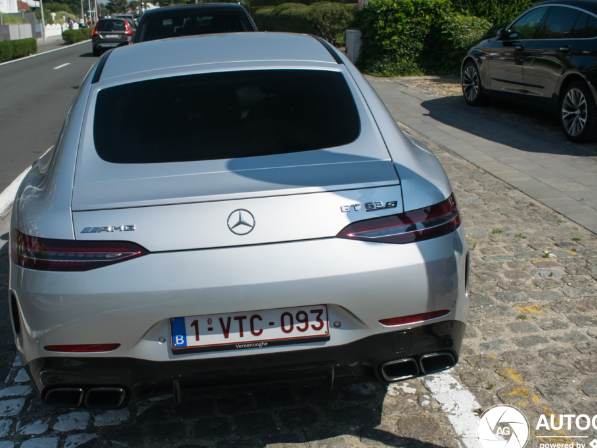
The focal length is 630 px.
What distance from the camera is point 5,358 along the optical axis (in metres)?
3.45

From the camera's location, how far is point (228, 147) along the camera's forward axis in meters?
2.71

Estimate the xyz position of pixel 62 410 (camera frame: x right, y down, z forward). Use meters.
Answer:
(-1.13, 0.90, 2.99)

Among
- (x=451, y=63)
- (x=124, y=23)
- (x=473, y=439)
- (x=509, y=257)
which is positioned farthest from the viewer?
(x=124, y=23)

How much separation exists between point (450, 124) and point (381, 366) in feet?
26.2

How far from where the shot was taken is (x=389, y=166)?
255 cm

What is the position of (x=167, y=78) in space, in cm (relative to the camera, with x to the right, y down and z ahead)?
(-64, -71, 307)

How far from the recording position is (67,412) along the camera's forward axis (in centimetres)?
298

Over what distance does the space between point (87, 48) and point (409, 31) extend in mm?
25683

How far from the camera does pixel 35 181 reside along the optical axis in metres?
2.84

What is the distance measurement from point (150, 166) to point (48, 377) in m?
0.91

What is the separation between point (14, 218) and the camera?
2.66m

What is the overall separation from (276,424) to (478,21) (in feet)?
50.1

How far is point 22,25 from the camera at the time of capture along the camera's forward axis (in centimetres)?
5614

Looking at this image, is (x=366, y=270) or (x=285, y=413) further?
(x=285, y=413)

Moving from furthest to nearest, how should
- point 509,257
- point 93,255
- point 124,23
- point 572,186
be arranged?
point 124,23, point 572,186, point 509,257, point 93,255

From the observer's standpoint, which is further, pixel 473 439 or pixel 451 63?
pixel 451 63

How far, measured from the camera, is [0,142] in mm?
9645

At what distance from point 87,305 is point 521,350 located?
2.36 metres

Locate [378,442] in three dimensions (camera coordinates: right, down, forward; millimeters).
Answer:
(342, 937, 2739)

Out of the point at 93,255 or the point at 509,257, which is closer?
the point at 93,255

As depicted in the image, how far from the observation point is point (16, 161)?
8.37 meters

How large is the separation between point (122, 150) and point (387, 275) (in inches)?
48.6
